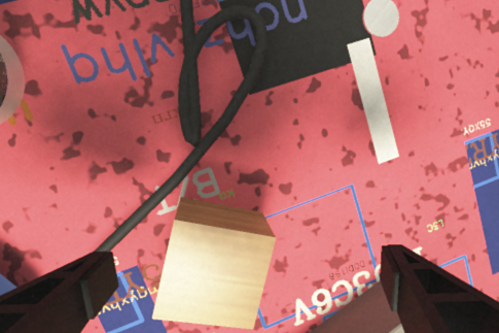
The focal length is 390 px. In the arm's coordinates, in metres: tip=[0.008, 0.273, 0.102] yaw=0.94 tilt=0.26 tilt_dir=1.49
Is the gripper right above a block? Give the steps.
Block: pixel (215, 265)
Spot straight below the gripper: (240, 235)
Error right in the picture: about -0.010 m
Error up in the picture: about -0.011 m
Picture right, in the arm's axes = (cos(yaw), sin(yaw)) = (cos(0.94), sin(0.94)) = (0.590, 0.808)
Picture up, in the arm's axes = (-sin(yaw), cos(yaw)) = (-0.808, 0.590)
Move = error right * picture right + error up * picture up = -0.010 * (0.590, 0.808) + (-0.011) * (-0.808, 0.590) = (0.003, -0.015) m
Goal = tip + move = (0.008, 0.273) + (0.003, -0.015) = (0.011, 0.258) m
Length of the move = sqrt(0.003^2 + (-0.015)^2) = 0.015 m
Lined up (within 0.02 m)? 0.015 < 0.02, so yes
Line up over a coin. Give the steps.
Coin: pixel (381, 17)
Spot straight below the gripper: (240, 235)
Error right in the picture: about 0.078 m
Error up in the picture: about 0.094 m
Picture right, in the arm's axes = (cos(yaw), sin(yaw)) = (cos(0.94), sin(0.94)) = (0.590, 0.808)
Picture up, in the arm's axes = (-sin(yaw), cos(yaw)) = (-0.808, 0.590)
Move = error right * picture right + error up * picture up = 0.078 * (0.590, 0.808) + 0.094 * (-0.808, 0.590) = (-0.030, 0.118) m
Goal = tip + move = (0.008, 0.273) + (-0.030, 0.118) = (-0.022, 0.391) m
Length of the move = sqrt((-0.030)^2 + 0.118^2) = 0.122 m
Lined up before moving (within 0.02 m)? 0.122 >= 0.02, so no
